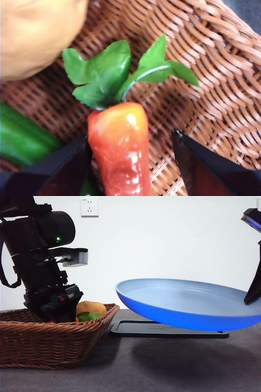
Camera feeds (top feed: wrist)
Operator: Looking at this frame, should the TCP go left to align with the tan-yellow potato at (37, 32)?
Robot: Yes
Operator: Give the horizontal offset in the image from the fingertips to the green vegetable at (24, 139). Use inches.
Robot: 2.7 inches to the left
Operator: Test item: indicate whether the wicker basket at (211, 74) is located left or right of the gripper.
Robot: Right
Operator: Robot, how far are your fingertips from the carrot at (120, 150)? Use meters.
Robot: Approximately 0.039 meters
